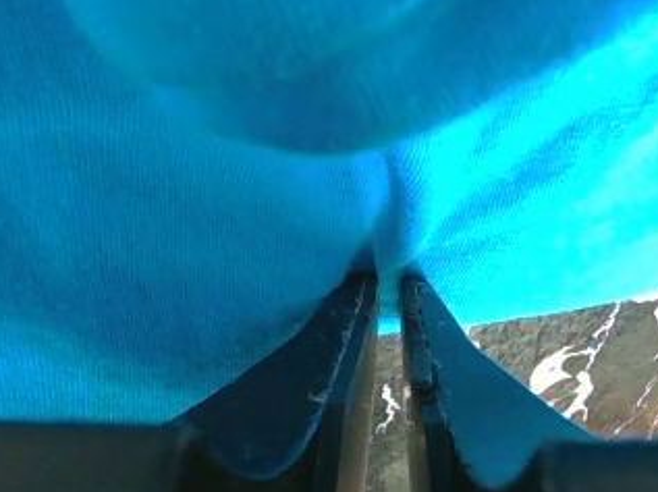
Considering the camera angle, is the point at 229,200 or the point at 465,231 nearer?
the point at 229,200

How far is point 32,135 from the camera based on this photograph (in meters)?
0.09

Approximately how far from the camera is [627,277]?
0.504ft

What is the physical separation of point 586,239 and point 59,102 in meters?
0.09

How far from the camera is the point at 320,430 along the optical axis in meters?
0.09

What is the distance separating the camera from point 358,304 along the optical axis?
0.12 meters

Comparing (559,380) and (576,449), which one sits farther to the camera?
(559,380)

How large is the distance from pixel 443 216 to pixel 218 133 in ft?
0.14

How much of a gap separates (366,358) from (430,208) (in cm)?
2.4

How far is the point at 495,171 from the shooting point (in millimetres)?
119

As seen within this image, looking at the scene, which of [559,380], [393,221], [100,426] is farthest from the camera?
[559,380]

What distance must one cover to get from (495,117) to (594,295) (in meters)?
0.06

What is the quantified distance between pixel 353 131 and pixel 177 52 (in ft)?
0.08

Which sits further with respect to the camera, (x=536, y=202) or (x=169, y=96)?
(x=536, y=202)

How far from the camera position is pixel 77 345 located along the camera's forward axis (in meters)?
0.11

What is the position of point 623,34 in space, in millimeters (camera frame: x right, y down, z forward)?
(40, -29, 105)

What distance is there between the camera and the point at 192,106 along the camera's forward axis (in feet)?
0.30

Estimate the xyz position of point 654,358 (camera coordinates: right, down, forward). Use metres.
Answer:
(0.097, 0.033, 0.235)

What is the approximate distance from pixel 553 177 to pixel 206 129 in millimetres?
55

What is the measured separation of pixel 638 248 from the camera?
14.7 centimetres

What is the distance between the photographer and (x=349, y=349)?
109 mm

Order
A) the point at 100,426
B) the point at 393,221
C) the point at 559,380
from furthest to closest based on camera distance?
the point at 559,380, the point at 393,221, the point at 100,426

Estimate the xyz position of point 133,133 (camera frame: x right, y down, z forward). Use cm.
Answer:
(-2.2, -1.3, 9.2)
